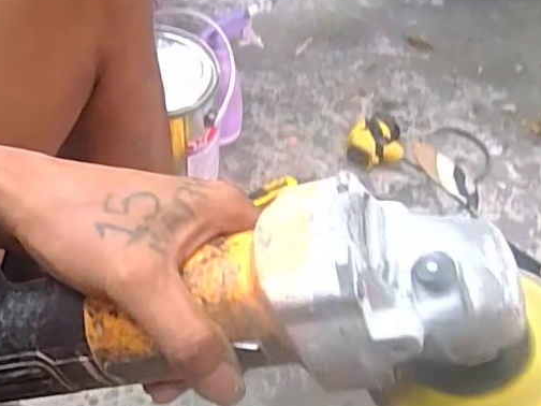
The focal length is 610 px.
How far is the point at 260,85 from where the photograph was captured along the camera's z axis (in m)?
1.029

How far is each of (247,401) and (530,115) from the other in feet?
2.274

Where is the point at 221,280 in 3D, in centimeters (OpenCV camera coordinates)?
(-1.9, 3.1, 23.9)

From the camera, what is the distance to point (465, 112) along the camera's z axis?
1.047m

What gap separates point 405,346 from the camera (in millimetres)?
218

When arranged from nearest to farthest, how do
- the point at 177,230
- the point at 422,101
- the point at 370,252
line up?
1. the point at 370,252
2. the point at 177,230
3. the point at 422,101

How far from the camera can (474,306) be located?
21.9 centimetres

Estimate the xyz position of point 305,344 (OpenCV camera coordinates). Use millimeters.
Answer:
(13, 51, 221)

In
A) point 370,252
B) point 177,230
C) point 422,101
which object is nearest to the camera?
point 370,252

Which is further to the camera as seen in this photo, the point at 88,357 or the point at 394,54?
the point at 394,54

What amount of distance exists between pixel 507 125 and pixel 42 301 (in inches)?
36.98

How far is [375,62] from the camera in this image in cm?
110.6

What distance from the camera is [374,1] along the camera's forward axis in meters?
1.209

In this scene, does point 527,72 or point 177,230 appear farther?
point 527,72

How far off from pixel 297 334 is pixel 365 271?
0.034 m

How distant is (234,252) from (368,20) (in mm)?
1021

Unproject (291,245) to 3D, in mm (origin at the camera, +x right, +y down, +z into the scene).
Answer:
(8, 16, 226)

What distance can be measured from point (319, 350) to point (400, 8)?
1102mm

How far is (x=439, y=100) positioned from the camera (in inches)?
41.16

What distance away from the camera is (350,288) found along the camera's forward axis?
0.676 ft

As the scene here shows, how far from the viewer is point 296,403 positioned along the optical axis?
0.718m

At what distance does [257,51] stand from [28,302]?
2.767 ft
